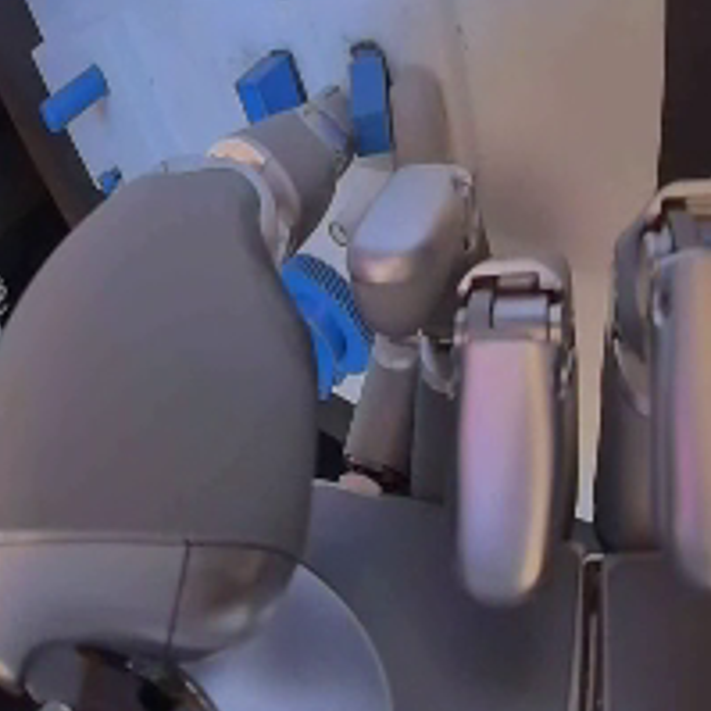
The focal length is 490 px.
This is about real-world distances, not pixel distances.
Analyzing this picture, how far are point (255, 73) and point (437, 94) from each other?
0.200 feet

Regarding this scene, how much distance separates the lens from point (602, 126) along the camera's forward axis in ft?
0.37

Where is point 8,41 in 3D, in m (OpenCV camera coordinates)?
(-0.337, -0.225, 0.342)

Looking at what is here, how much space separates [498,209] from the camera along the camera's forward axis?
0.490 ft

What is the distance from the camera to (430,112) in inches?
4.79

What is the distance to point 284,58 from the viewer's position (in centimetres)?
14.2

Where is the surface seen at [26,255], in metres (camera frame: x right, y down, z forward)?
(-0.898, -0.178, 1.115)

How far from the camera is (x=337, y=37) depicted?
13.1cm

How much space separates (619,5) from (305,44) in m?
0.10

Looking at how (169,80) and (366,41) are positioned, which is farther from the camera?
(169,80)

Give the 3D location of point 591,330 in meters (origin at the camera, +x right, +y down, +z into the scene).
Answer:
(0.083, -0.004, 0.159)

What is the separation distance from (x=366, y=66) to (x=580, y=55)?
0.06 m

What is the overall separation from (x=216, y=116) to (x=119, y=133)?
108 millimetres

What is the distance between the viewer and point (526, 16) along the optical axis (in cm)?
10.4

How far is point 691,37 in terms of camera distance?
0.282ft

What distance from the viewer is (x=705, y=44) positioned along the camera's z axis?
85 millimetres

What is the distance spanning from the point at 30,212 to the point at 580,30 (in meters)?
1.38

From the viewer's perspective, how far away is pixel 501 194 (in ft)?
0.48
